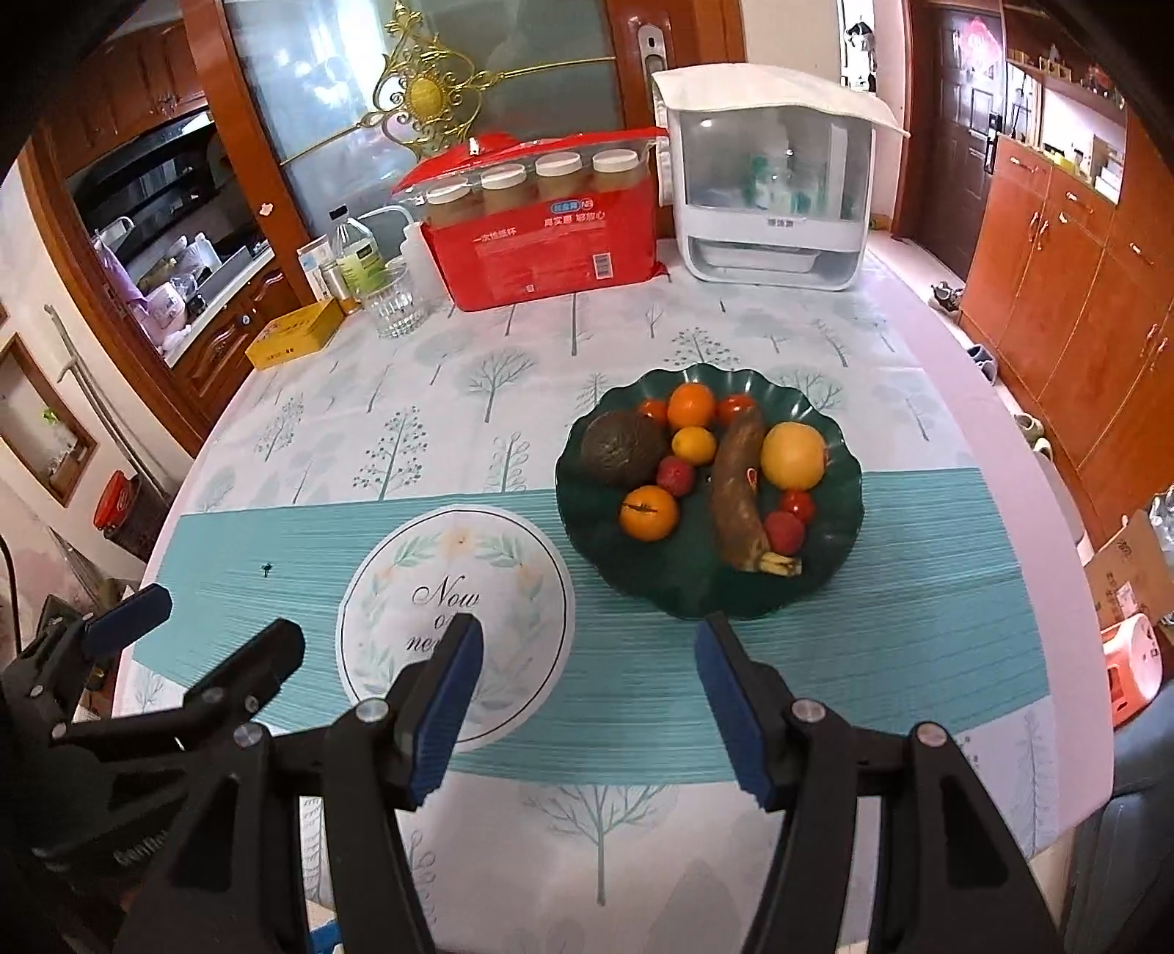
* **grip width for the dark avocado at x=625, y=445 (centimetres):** 5.8
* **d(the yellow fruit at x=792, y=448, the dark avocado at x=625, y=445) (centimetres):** 12.4
